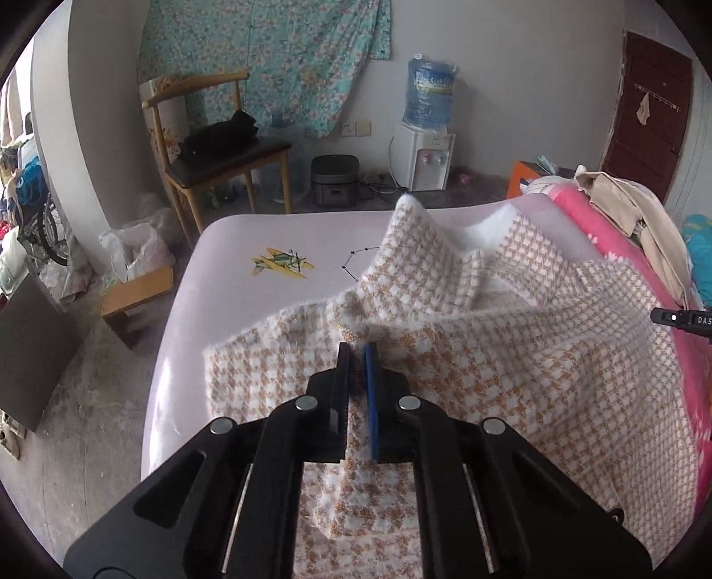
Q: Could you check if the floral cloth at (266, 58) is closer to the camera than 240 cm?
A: yes
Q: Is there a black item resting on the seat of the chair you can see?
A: Yes, a black item is resting on the chair's seat.
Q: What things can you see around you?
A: I can see a checked garment, a pale pink surface, a wooden chair, a water dispenser with a blue bottle, a hanging floral cloth, plastic bags, a beige garment, pink bedding and a dark reddish door.
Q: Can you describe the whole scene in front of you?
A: I'm looking at a checked, fuzzy garment spread over a pale surface, with my two dark gripper fingers in front of it. Behind it is a room with a concrete floor, a wooden chair, a water dispenser and a floral cloth hanging on the wall. Bags and other belongings are scattered on the left, and a dark reddish door is on the right.
